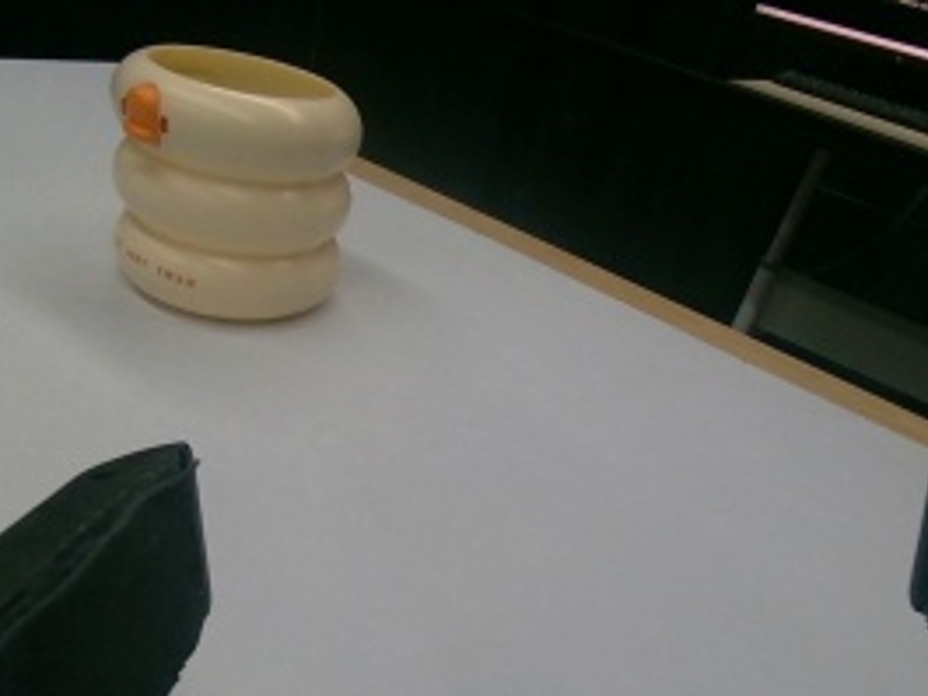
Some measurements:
Grasp planning: width of the cream ribbed cup-shaped holder seen at (239, 148)? In centimetres, please.
Answer: About 9.6 cm
